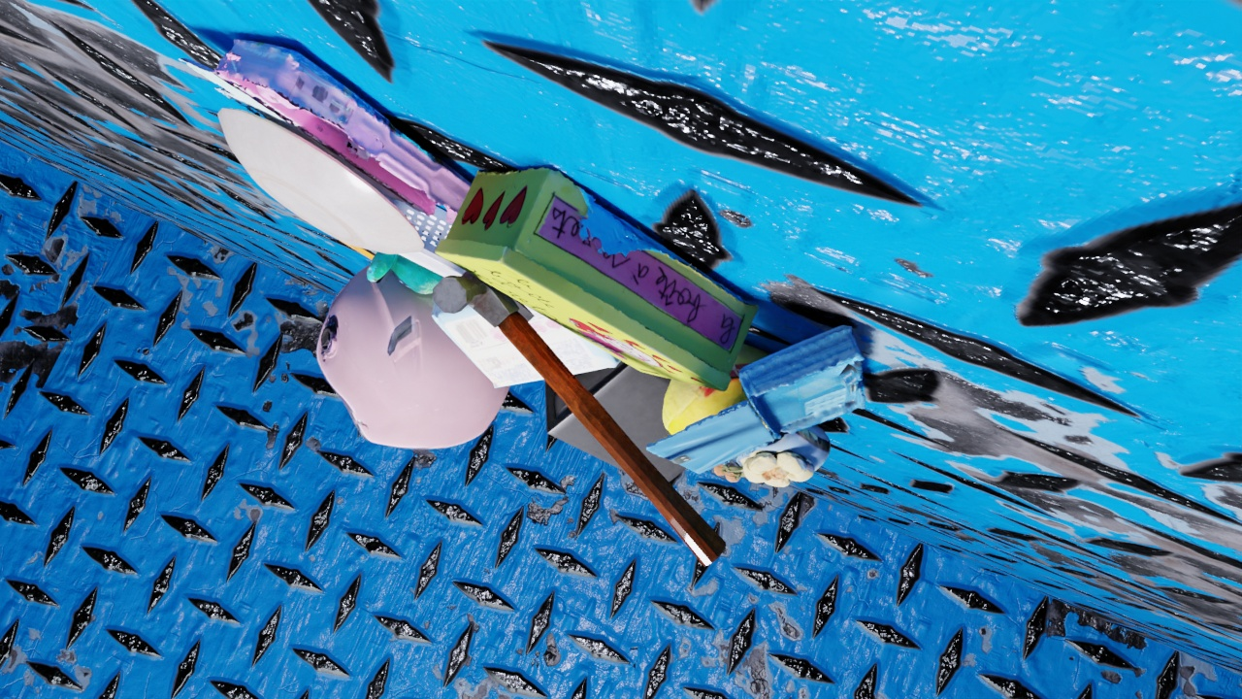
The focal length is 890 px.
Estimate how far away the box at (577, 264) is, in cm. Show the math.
Edges: (466, 193), (738, 356)
Actual size ~ 24.0 cm
Size in pixels = sqrt((738 - 466)**2 + (356 - 193)**2) = 317 px
Distance from the camera = focal length * actual size / size in pixels = 890 * 24.0 / 317 = 67.4 cm
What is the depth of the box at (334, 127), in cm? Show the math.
Edges: (223, 55), (464, 198)
Actual size ~ 21.3 cm
Size in pixels = sqrt((464 - 223)**2 + (198 - 55)**2) = 280 px
Distance from the camera = focal length * actual size / size in pixels = 890 * 21.3 / 280 = 67.7 cm
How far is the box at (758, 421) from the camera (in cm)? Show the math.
Edges: (647, 449), (864, 358)
Actual size ~ 19.6 cm
Size in pixels = sqrt((864 - 647)**2 + (449 - 358)**2) = 235 px
Distance from the camera = focal length * actual size / size in pixels = 890 * 19.6 / 235 = 74.2 cm
